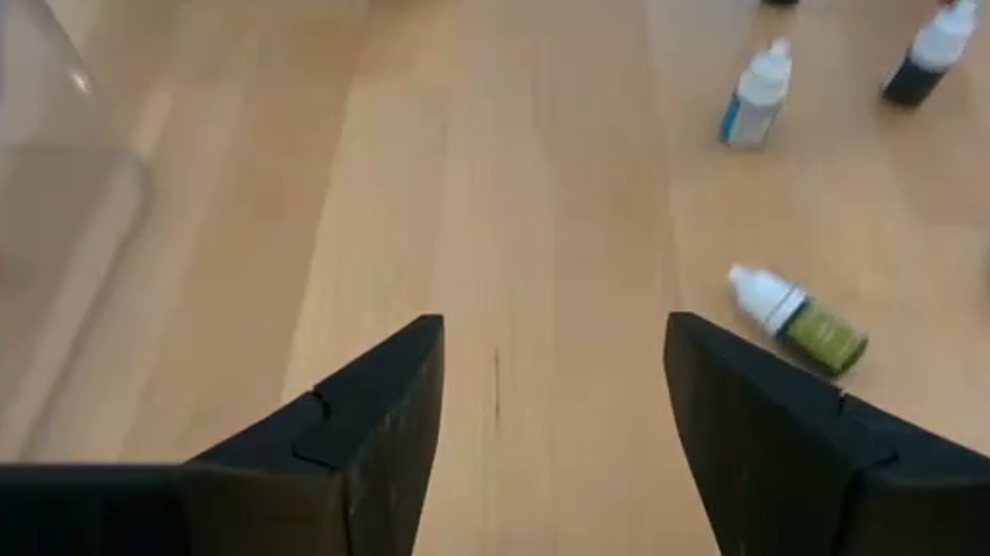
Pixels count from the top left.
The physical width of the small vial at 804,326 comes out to 0.7 inches.
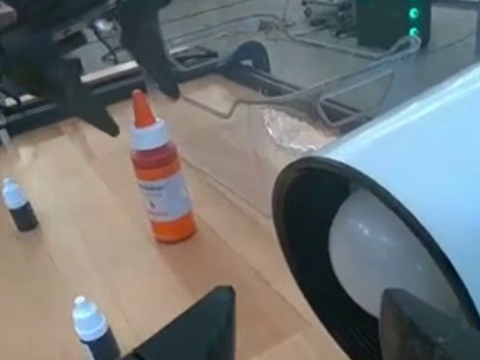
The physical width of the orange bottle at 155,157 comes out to 1.3 inches.
